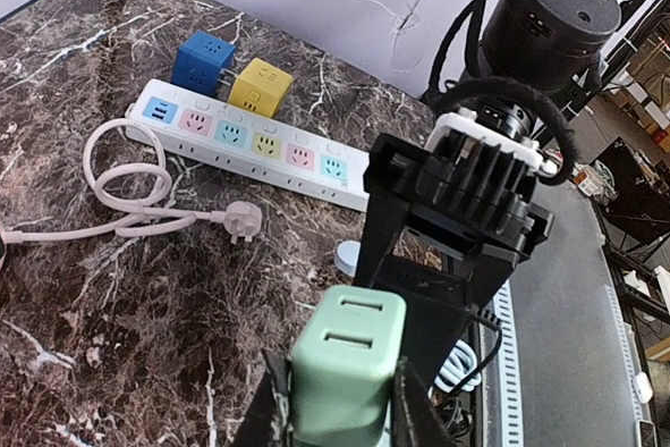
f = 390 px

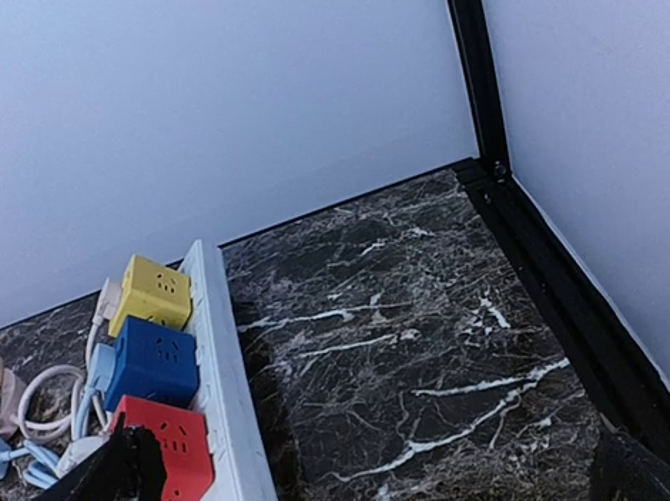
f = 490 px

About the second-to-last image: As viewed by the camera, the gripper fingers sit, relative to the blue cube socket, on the right.
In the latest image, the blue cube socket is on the left.
